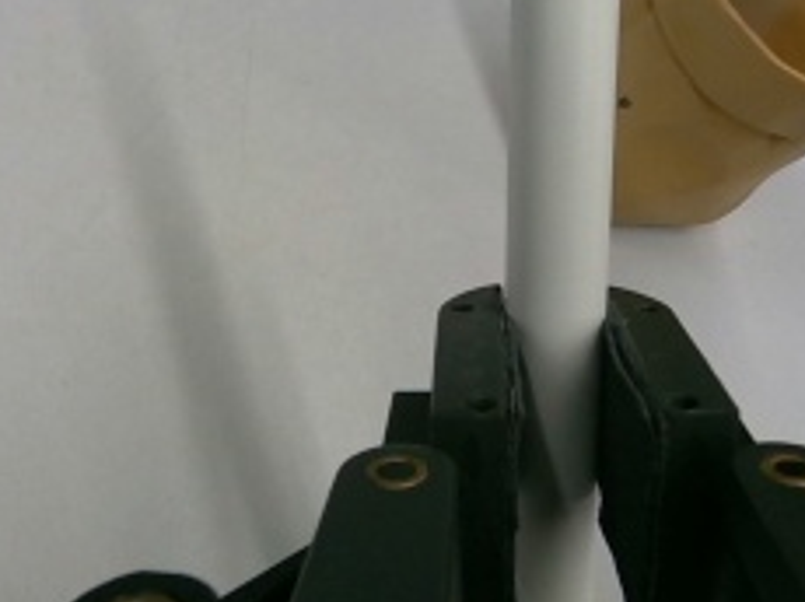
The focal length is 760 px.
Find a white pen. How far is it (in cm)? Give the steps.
Position in the image: (561, 159)
Edge pixels: (505, 299), (606, 301)
Apparent span = sqrt((606 - 505)**2 + (301 - 299)**2) = 101 px
Actual span ~ 1.3 cm
Distance from the camera = focal length * actual span / apparent span = 760 * 1.3 / 101 = 9.8 cm
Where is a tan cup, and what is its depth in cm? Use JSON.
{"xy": [736, 54], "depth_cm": 17.2}
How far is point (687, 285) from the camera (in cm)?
24.2
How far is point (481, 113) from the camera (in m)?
0.231
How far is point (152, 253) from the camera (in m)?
0.169
